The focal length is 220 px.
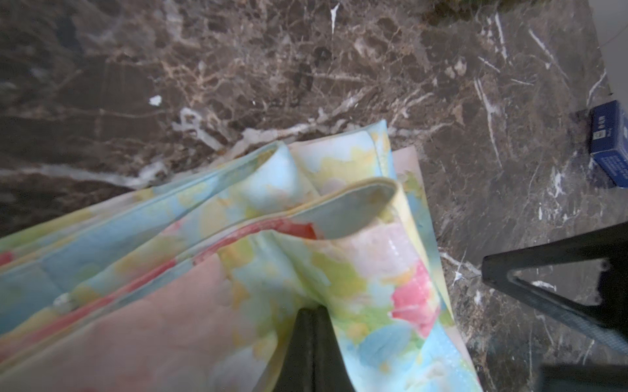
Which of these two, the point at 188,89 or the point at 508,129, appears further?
the point at 508,129

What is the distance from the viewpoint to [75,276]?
70mm

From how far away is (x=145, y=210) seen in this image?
0.08m

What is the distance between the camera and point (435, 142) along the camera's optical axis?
0.15 metres

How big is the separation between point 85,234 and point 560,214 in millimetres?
351

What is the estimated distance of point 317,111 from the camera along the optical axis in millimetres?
116

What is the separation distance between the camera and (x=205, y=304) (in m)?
0.08

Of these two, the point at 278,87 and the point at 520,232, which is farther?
the point at 520,232

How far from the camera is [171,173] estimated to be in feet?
0.29

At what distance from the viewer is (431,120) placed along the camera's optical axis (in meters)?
0.15

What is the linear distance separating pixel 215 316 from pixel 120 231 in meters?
0.04

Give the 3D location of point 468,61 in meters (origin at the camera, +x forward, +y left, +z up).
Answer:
(0.172, -0.122, 0.098)

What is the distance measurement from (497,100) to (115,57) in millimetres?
254

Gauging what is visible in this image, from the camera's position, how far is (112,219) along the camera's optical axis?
0.07 meters

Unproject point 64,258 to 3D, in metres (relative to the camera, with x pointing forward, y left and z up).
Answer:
(0.069, 0.077, -0.018)

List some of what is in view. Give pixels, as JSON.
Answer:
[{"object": "blue box", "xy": [610, 142]}]

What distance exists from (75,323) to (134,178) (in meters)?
0.05

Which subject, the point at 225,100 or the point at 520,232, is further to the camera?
the point at 520,232
